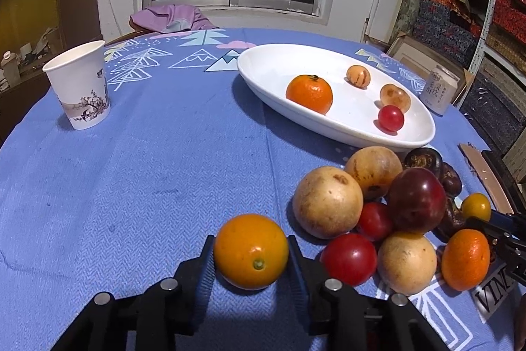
To bring the paper cup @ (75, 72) horizontally closer to the big orange @ (250, 248), is moving it rightward in the image the wrong way? Answer in JSON. Answer: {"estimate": "no"}
To pass between the big orange @ (250, 248) and the paper cup without going around either, which side of the paper cup should the fingers skim past, left or right? Answer in JSON. Answer: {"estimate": "right"}
With two side-by-side cameras at this spot, which would have the bigger pixel offset between views: the paper cup or the big orange @ (250, 248)? Answer in JSON. Answer: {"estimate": "the big orange"}
